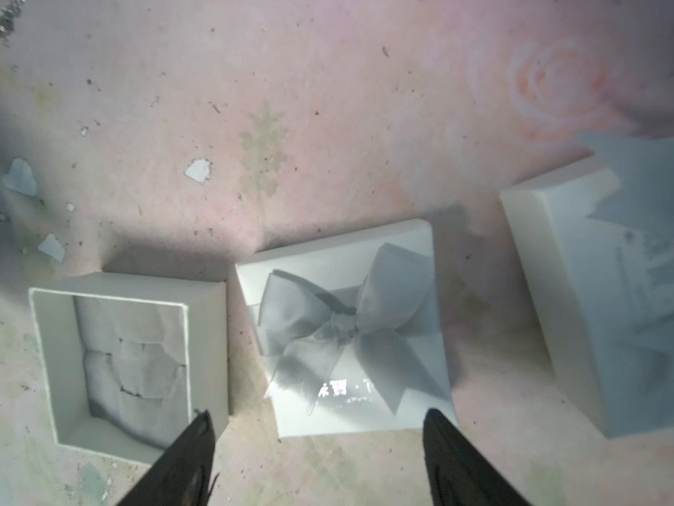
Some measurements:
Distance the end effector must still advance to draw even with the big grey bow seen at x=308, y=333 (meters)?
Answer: The along-axis distance from the fingertips to the big grey bow seen at x=308, y=333 works out to 0.021 m.
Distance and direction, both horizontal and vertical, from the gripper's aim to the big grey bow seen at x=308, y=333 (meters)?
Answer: Getting the TCP in line with the big grey bow seen at x=308, y=333 takes 0.002 m to the left and 0.017 m up.
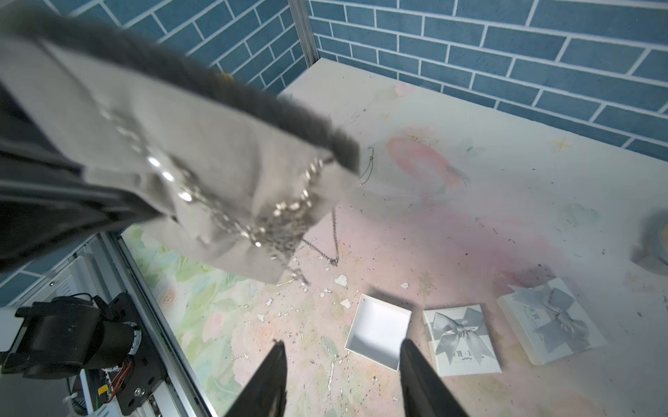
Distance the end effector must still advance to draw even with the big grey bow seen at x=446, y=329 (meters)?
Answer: The along-axis distance from the fingertips to the big grey bow seen at x=446, y=329 works out to 0.150 m.
